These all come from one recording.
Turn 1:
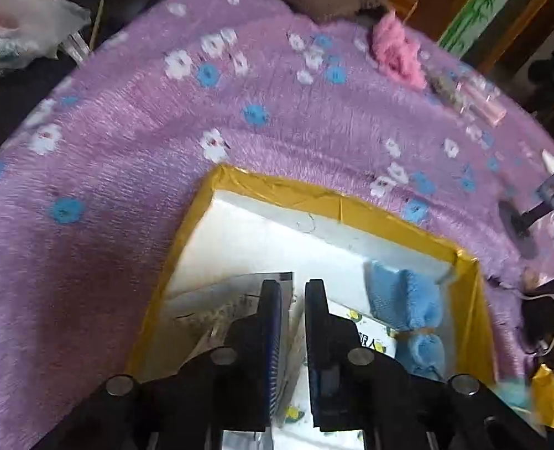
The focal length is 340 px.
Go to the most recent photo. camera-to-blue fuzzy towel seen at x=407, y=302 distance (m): 0.186
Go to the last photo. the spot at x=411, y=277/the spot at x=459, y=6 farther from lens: spot at x=459, y=6
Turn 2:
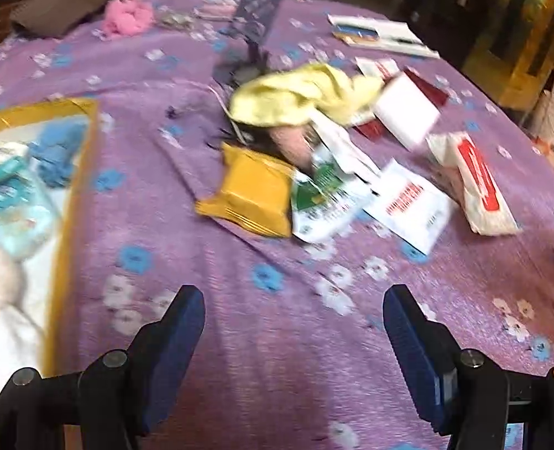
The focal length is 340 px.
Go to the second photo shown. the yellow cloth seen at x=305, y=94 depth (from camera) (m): 0.279
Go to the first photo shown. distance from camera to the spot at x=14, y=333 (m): 0.120
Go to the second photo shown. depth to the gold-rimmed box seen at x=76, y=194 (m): 0.201
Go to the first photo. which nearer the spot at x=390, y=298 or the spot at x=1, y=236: spot at x=1, y=236
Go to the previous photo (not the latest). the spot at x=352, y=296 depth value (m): 0.186
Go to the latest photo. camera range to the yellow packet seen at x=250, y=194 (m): 0.239
